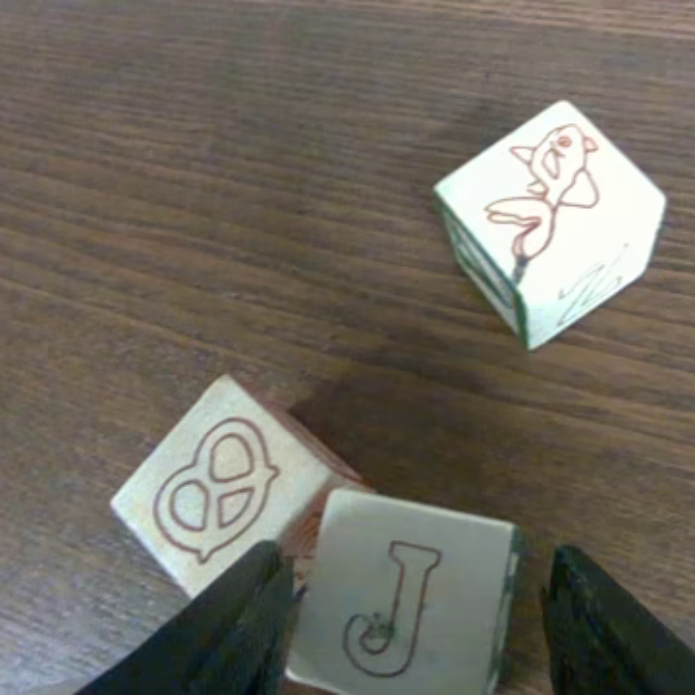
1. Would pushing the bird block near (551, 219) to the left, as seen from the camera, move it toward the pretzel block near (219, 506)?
yes
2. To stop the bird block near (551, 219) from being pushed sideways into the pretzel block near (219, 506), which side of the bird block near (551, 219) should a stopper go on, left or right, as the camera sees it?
left
